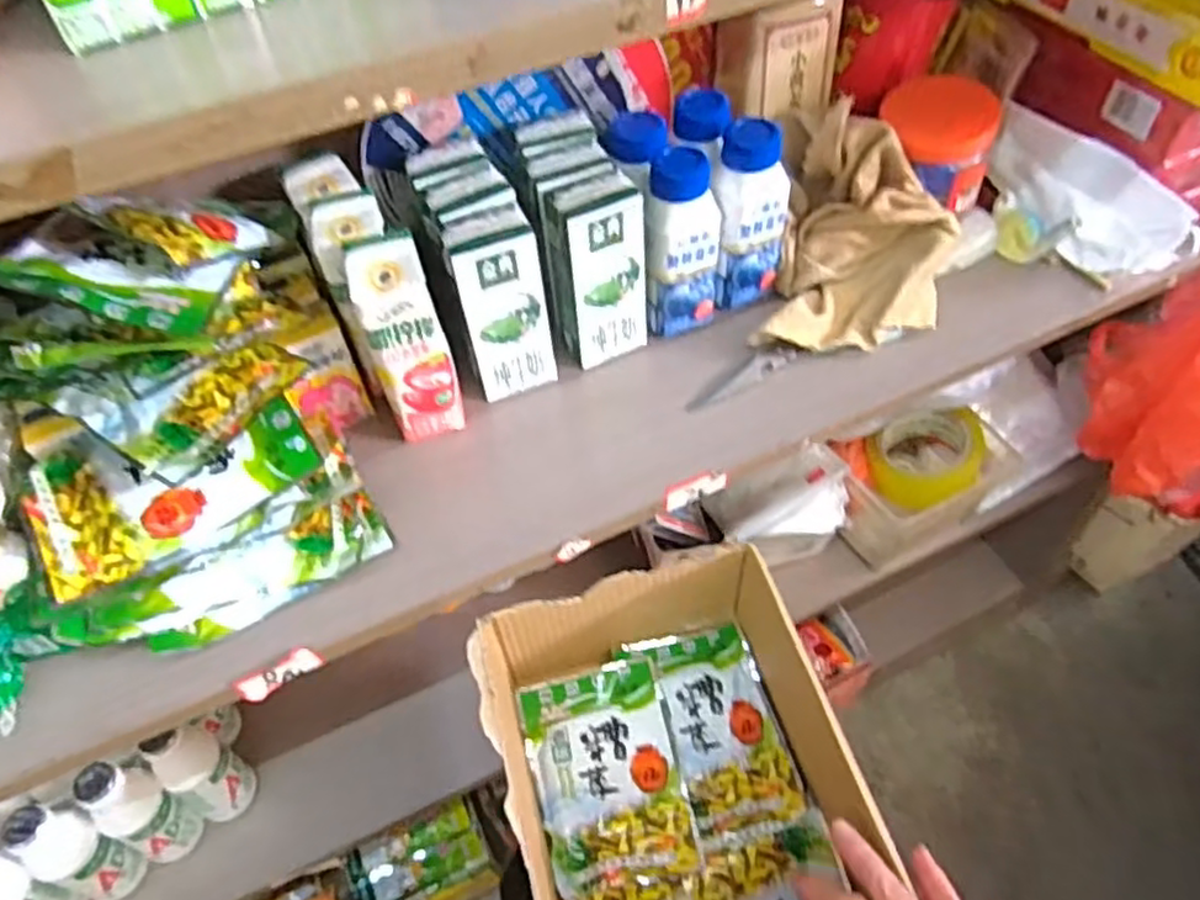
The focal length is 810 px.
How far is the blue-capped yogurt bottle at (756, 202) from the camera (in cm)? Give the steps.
Opposite edges: (748, 116), (757, 301)
Actual size: about 13.7 cm
Apparent size = sqrt((757 - 748)^2 + (301 - 116)^2) = 185 px
Depth = focal length * actual size / apparent size = 810 * 13.7 / 185 = 60.0 cm
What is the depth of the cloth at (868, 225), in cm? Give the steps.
Opposite edges: (848, 98), (848, 348)
Actual size: about 18.1 cm
Apparent size = 348 - 98 = 250 px
Depth = focal length * actual size / apparent size = 810 * 18.1 / 250 = 58.6 cm
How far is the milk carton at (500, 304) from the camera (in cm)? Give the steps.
Opposite edges: (479, 214), (528, 390)
Actual size: about 12.3 cm
Apparent size = sqrt((528 - 479)^2 + (390 - 214)^2) = 183 px
Depth = focal length * actual size / apparent size = 810 * 12.3 / 183 = 54.4 cm
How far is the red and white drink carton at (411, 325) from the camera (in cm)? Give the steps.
Opposite edges: (370, 238), (438, 436)
Actual size: about 13.4 cm
Apparent size = sqrt((438 - 370)^2 + (436 - 238)^2) = 209 px
Depth = focal length * actual size / apparent size = 810 * 13.4 / 209 = 51.9 cm
